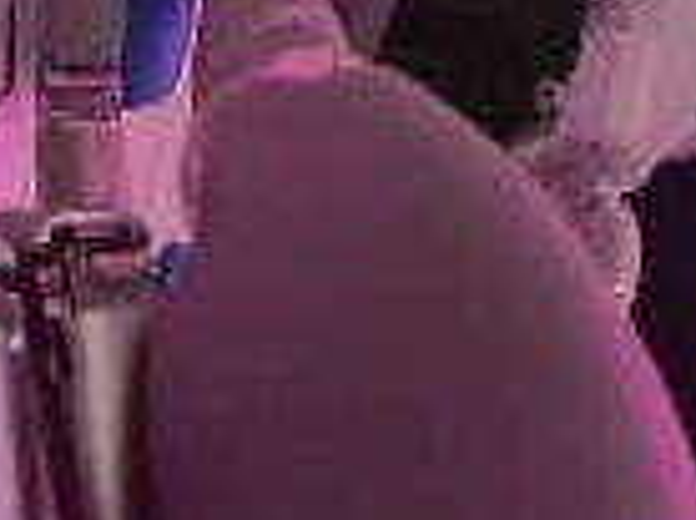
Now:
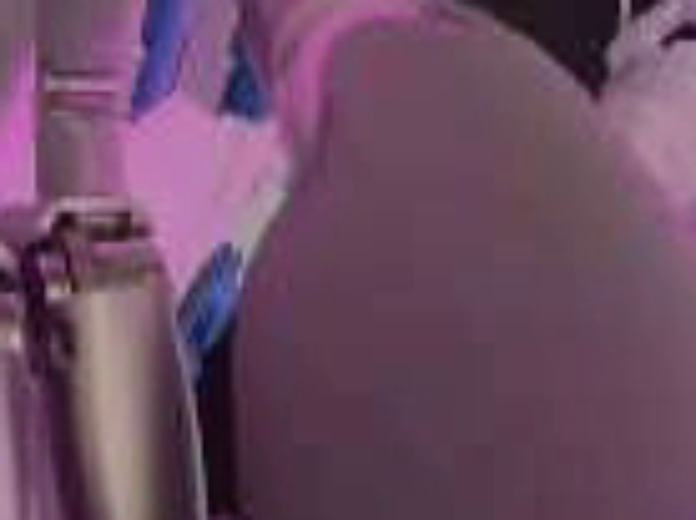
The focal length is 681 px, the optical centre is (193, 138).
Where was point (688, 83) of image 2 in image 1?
[675, 3]
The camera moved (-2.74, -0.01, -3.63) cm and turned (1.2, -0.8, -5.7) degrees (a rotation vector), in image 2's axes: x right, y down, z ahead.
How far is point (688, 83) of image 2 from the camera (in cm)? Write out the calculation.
Same point in image 1: (675, 3)
Lens distortion: too large to triangulate
Estimated depth ≈ 34.2 cm
